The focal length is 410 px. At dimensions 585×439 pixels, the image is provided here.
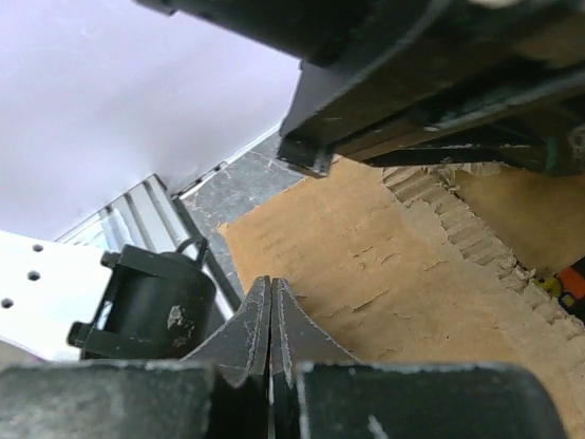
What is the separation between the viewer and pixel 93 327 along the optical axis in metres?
0.21

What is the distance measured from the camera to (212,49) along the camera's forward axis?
1.668ft

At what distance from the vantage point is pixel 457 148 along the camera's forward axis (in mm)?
115

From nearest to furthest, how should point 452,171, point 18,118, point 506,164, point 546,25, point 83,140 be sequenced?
1. point 546,25
2. point 506,164
3. point 452,171
4. point 18,118
5. point 83,140

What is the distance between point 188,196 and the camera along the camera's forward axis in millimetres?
510

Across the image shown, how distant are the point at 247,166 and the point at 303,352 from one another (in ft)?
1.45

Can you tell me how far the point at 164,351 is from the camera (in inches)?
8.83

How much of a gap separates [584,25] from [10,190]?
22.26 inches

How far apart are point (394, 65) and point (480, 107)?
0.058 ft

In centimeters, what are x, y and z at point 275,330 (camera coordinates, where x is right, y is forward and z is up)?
(-0.4, 9.7, -2.6)

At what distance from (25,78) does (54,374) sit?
1.626ft

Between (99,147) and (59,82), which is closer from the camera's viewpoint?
(59,82)

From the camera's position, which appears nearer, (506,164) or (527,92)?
(527,92)

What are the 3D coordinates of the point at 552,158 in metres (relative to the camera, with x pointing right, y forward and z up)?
(0.075, 0.121, 0.017)

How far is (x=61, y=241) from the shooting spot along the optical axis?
0.53 meters

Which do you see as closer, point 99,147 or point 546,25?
point 546,25

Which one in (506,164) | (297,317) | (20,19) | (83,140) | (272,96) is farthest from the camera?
(272,96)

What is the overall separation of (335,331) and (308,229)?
4.5 centimetres

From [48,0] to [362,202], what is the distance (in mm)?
410

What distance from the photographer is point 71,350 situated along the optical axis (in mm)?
210

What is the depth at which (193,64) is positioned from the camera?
0.51 m

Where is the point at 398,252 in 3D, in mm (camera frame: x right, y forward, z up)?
(38, 151, -12)

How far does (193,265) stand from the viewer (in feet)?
0.87
